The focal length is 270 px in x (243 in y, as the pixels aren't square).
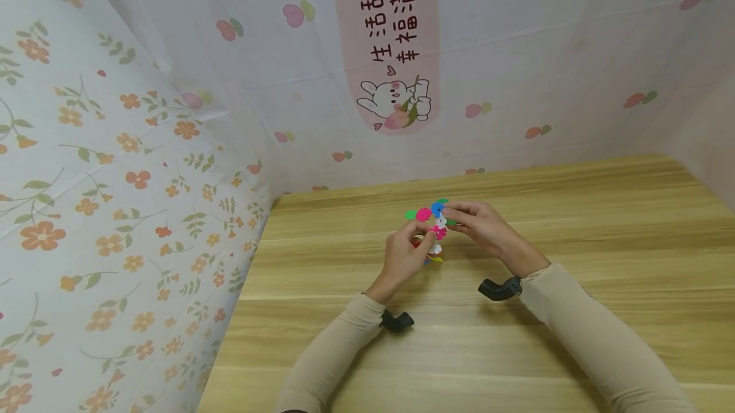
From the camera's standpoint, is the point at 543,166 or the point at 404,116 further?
the point at 543,166

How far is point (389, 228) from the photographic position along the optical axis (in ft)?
2.230

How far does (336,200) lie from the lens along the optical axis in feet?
2.509

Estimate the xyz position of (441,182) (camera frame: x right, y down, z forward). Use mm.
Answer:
(210, -74, 723)

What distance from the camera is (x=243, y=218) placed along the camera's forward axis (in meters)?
0.689

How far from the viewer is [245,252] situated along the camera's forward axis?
0.672 metres

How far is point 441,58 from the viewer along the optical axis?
1.526ft

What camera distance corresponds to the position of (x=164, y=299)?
0.483m

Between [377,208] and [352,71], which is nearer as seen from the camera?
[352,71]

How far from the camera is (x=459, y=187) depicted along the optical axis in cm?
69.8

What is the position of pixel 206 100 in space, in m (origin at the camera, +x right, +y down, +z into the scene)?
(-0.288, -0.217, 0.496)

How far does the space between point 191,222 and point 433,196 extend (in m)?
0.550

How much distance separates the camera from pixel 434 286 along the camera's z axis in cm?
53.0

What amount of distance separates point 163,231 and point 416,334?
49.8 centimetres

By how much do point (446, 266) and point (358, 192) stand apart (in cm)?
33.4

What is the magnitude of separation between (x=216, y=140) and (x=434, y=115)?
45.9 centimetres

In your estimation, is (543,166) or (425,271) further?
(543,166)

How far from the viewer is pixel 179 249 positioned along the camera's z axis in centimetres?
51.5

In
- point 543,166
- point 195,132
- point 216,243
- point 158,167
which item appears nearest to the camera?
point 158,167

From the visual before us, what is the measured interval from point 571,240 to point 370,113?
0.495 m

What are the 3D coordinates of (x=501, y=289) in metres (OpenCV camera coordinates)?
(0.208, 0.138, 0.407)

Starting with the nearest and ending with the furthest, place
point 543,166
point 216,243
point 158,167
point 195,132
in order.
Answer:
point 158,167 < point 195,132 < point 216,243 < point 543,166

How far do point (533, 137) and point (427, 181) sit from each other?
263 mm
